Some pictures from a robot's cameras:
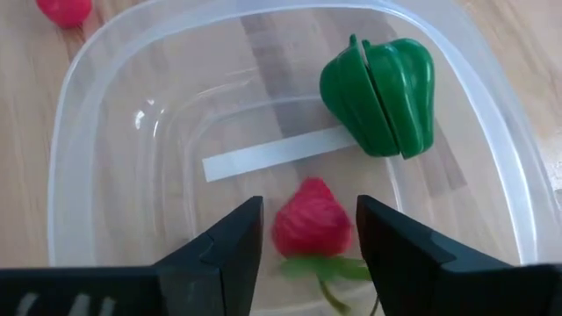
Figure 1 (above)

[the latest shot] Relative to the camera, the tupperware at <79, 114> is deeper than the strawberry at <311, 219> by 0.030 m.
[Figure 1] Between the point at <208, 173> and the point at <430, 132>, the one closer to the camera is the point at <430, 132>.
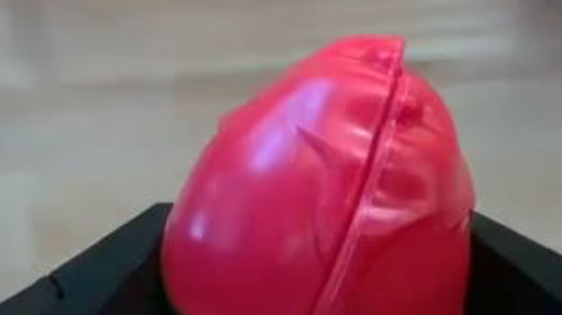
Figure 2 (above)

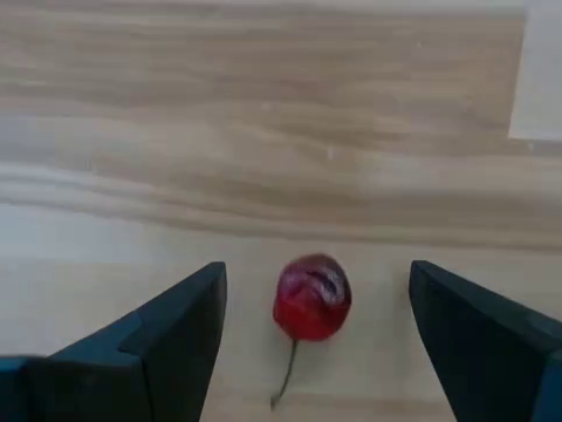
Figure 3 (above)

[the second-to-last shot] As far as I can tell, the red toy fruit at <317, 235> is 0.079 m from the camera.
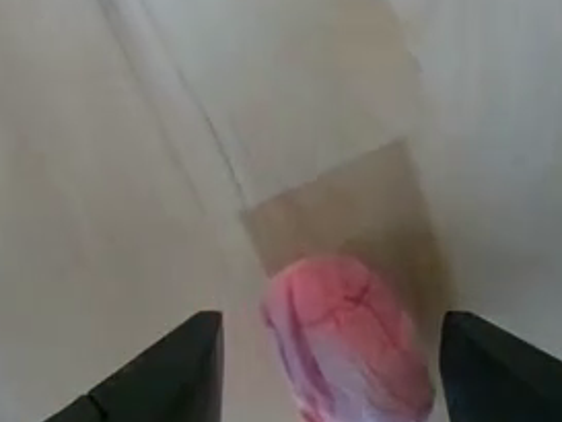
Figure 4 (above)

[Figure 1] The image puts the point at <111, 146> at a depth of 0.141 m.
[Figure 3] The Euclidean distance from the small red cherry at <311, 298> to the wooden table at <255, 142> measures 0.046 m.
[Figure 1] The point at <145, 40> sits 0.155 m from the camera.
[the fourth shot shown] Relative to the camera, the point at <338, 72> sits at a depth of 0.114 m.
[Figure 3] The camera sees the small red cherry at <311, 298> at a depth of 0.101 m.
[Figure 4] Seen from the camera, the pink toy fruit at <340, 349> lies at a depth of 0.098 m.
